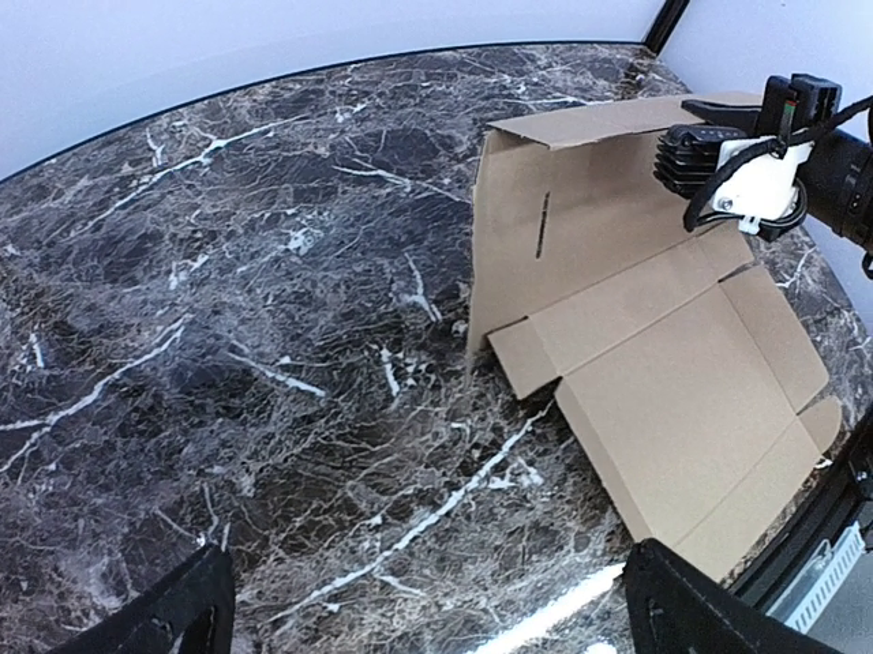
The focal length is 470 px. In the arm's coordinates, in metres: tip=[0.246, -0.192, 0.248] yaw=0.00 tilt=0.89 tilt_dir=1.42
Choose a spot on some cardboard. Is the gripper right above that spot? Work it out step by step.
Cardboard: pixel (686, 364)
Going straight down, the gripper lands at: (371, 552)
Gap right in the picture ≈ 0.292 m
Gap up in the picture ≈ 0.152 m
Picture right, in the arm's axes = (cos(yaw), sin(yaw)) = (cos(0.00), sin(0.00)) = (1.000, 0.000)
Picture up, in the arm's axes = (-sin(yaw), cos(yaw)) = (0.000, 1.000)
Move = gap right × picture right + gap up × picture up = 0.292 × (1.000, 0.000) + 0.152 × (0.000, 1.000) = (0.292, 0.152) m
Target = tip + move = (0.246, -0.192) + (0.292, 0.152) = (0.538, -0.040) m
Distance to move = √(0.292² + 0.152²) = 0.329 m
Lined up (within 0.02 m)? 0.329 ≥ 0.02, so no
